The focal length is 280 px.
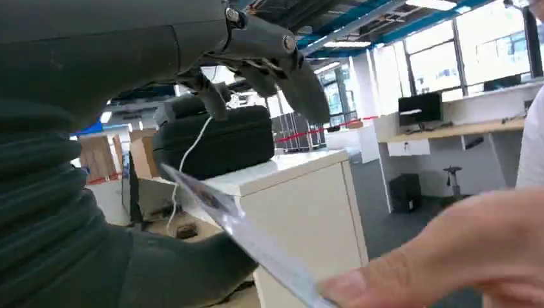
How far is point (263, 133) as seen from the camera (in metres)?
0.556

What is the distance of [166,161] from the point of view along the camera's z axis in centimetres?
48.0

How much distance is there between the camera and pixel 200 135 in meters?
0.495

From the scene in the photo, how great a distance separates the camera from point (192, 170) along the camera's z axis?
0.495 metres

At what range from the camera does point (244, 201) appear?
368mm

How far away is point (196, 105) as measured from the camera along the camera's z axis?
52.9 centimetres

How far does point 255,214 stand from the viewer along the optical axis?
1.238 ft

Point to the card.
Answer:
[247, 234]
